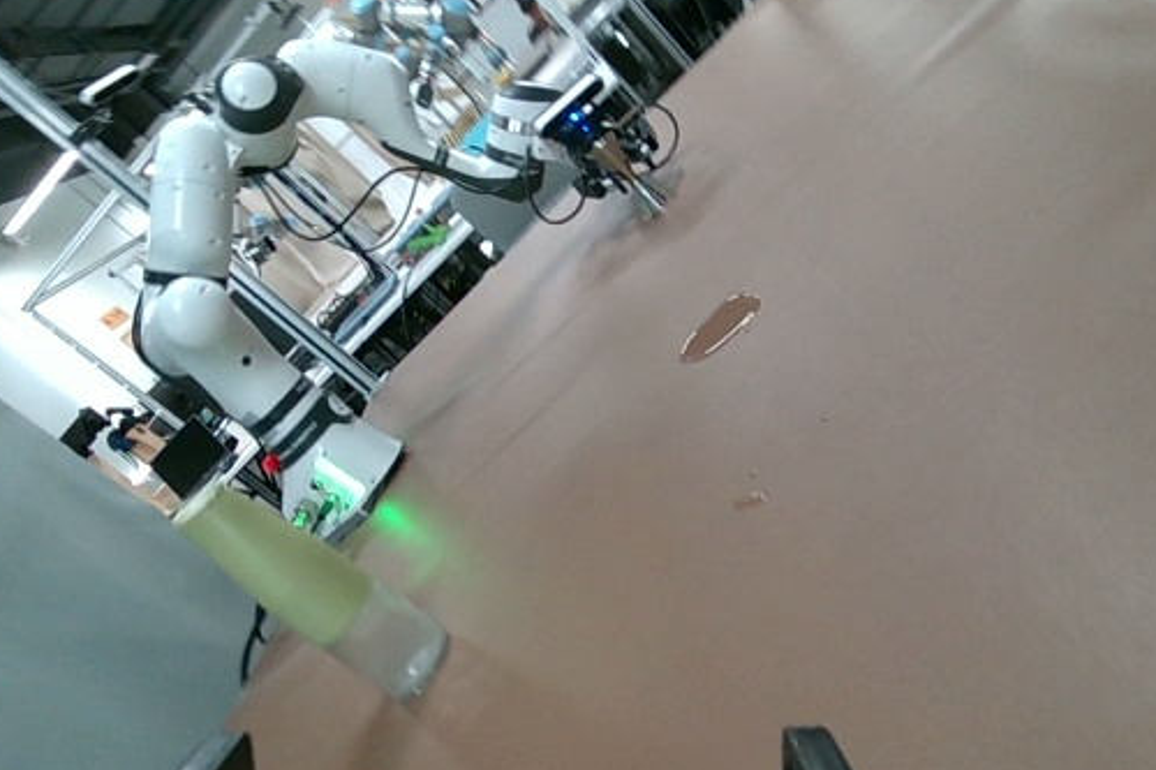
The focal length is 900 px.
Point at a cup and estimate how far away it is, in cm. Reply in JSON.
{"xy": [301, 581], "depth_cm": 69.8}
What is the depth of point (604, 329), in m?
1.040
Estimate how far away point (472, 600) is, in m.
0.793
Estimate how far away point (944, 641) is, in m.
0.384
